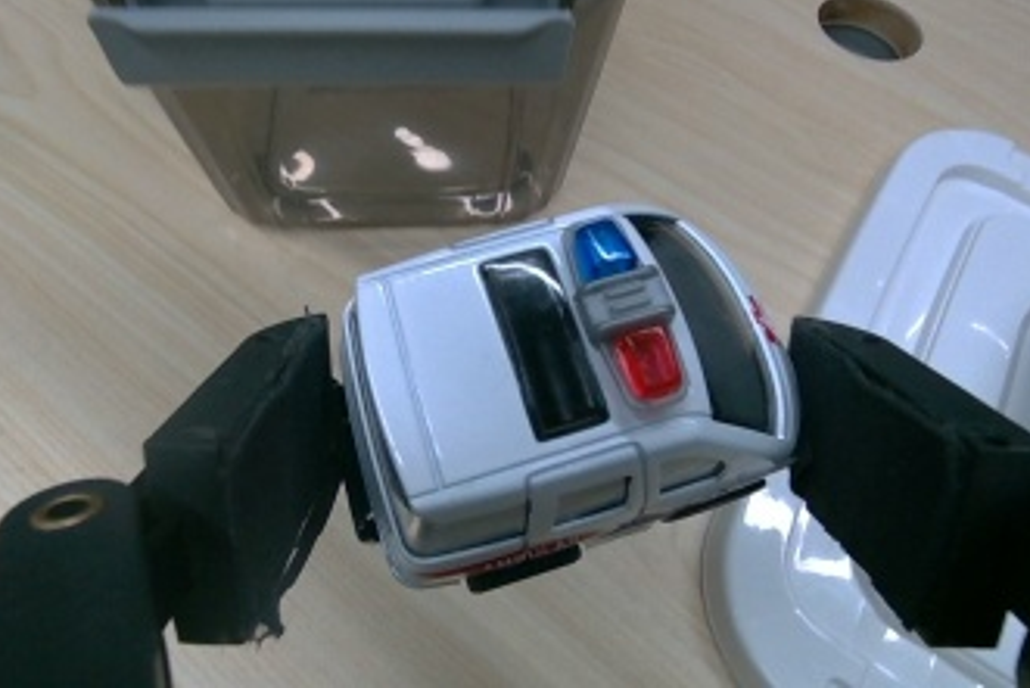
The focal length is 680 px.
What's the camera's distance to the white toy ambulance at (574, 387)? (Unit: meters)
0.073 meters.

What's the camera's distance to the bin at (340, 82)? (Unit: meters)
0.136 meters.

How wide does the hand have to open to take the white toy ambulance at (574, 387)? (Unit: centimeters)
5.1 centimeters.

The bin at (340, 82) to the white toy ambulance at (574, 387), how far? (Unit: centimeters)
9.3 centimeters.

